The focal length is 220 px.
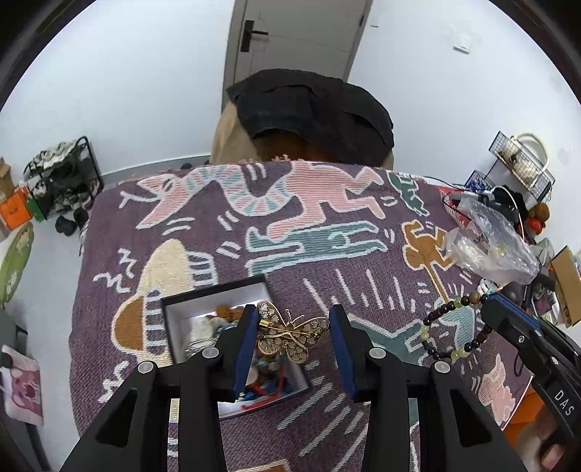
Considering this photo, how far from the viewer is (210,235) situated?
0.964 feet

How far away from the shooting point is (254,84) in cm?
43.5

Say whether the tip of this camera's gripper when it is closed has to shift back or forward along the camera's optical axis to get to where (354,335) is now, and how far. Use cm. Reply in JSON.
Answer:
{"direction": "back", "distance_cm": 4.1}

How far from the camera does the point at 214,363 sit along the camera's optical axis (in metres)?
0.072

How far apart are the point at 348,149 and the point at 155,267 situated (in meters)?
0.516

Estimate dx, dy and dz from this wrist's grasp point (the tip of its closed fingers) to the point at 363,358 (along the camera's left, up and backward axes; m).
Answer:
(-0.027, -0.006, 0.055)

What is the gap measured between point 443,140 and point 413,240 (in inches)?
31.94

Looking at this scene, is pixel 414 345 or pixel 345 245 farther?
pixel 345 245

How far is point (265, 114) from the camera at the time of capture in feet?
1.418

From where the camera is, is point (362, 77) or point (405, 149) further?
point (362, 77)

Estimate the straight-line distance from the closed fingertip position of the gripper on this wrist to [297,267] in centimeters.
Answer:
16.0

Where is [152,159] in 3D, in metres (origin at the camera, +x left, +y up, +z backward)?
(1.038, 0.691, -1.315)

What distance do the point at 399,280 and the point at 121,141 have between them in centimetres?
176.0

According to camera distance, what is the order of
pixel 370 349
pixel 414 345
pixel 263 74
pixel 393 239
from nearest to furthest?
pixel 370 349 < pixel 414 345 < pixel 393 239 < pixel 263 74

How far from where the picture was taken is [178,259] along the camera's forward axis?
0.854 feet

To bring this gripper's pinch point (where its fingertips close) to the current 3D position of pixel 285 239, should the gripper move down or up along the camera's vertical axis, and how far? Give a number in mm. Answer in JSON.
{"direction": "up", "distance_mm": 53}

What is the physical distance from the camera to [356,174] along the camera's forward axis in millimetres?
404

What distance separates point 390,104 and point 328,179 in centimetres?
109.0

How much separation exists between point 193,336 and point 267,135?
0.457m

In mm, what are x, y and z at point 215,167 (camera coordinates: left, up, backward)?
(126, 139, -333)

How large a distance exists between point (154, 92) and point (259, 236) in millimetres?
1423

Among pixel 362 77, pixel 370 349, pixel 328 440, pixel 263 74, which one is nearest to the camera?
pixel 370 349

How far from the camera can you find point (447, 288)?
0.319m

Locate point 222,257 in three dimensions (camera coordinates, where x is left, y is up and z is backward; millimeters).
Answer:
(90, -6, -276)

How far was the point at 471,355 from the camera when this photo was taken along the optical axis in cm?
24.6

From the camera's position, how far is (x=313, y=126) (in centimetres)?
51.4

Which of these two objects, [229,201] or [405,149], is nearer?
[229,201]
